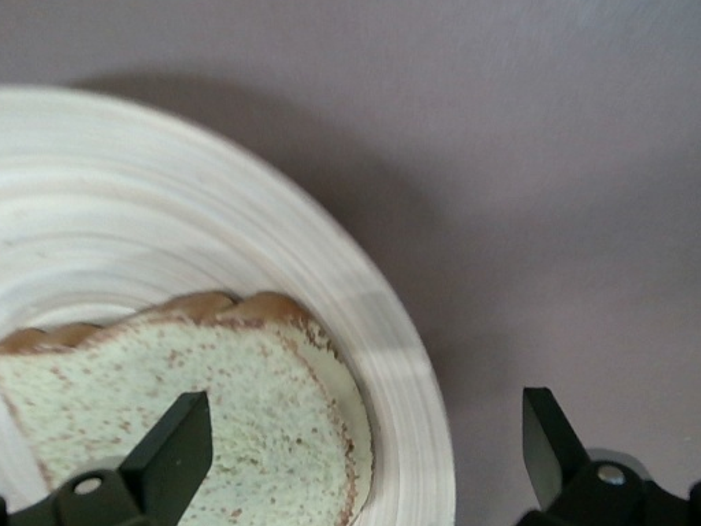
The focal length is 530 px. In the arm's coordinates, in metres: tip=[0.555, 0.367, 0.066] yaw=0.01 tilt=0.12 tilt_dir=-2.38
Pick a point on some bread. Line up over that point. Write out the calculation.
Bread: pixel (84, 388)
Where the gripper would land: (378, 352)
Offset right in the picture ≈ -0.118 m
Offset up in the picture ≈ -0.020 m
Picture right, in the arm's axes = (cos(yaw), sin(yaw)) = (cos(0.01), sin(0.01)) = (1.000, 0.010)
Picture up, in the arm's axes = (-sin(yaw), cos(yaw)) = (-0.010, 1.000)
Move = offset right × picture right + offset up × picture up = -0.118 × (1.000, 0.010) + (-0.020) × (-0.010, 1.000) = (-0.118, -0.021) m
Goal = tip + move = (0.555, 0.367) + (-0.118, -0.021) = (0.437, 0.346) m
Length of the move = √((-0.118)² + (-0.021)²) = 0.120 m
Lined up before moving (within 0.02 m)? 0.120 ≥ 0.02, so no
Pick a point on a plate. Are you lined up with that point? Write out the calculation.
Plate: pixel (107, 207)
Where the gripper would land: (378, 352)
Offset right in the picture ≈ -0.104 m
Offset up in the picture ≈ 0.052 m
Picture right, in the arm's axes = (cos(yaw), sin(yaw)) = (cos(0.01), sin(0.01)) = (1.000, 0.010)
Picture up, in the arm's axes = (-sin(yaw), cos(yaw)) = (-0.010, 1.000)
Move = offset right × picture right + offset up × picture up = -0.104 × (1.000, 0.010) + 0.052 × (-0.010, 1.000) = (-0.105, 0.051) m
Goal = tip + move = (0.555, 0.367) + (-0.105, 0.051) = (0.450, 0.418) m
Length of the move = √((-0.105)² + 0.051²) = 0.117 m
Lined up (within 0.02 m)? 0.117 ≥ 0.02, so no
